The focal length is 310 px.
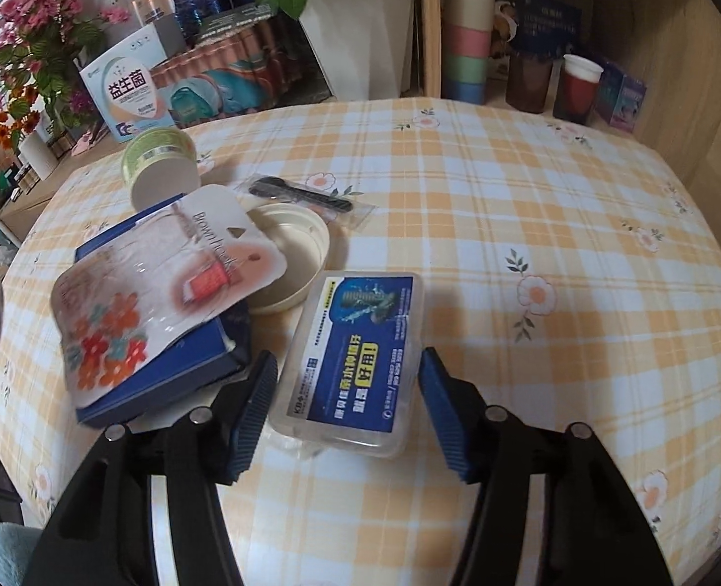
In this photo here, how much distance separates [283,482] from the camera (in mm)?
136

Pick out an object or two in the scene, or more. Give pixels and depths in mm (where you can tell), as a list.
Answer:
- cream round lid (294, 254)
- blue label (357, 354): 113 mm
- flat dark blue box (169, 379): 127 mm
- clear wrapper (303, 194)

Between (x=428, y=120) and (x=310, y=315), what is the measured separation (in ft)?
0.93

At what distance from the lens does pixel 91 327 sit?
134 millimetres

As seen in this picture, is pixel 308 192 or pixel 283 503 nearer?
pixel 283 503

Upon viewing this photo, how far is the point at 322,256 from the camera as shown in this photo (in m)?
0.20

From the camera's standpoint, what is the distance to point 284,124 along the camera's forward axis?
1.070 ft

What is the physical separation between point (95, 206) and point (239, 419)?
1.471 feet

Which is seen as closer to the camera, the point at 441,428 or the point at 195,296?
the point at 441,428

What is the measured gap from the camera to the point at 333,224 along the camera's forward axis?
0.23m

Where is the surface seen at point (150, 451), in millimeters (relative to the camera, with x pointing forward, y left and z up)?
(60, 56, -44)

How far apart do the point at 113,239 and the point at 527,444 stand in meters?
0.26

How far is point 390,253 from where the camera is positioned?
0.678 feet

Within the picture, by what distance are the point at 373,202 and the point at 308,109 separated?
0.700ft

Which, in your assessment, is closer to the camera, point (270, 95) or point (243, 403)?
point (243, 403)

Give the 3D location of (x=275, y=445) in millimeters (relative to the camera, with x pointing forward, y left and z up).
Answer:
(147, 45, -84)

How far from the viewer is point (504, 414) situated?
0.08m

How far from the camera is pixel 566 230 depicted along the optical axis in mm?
205
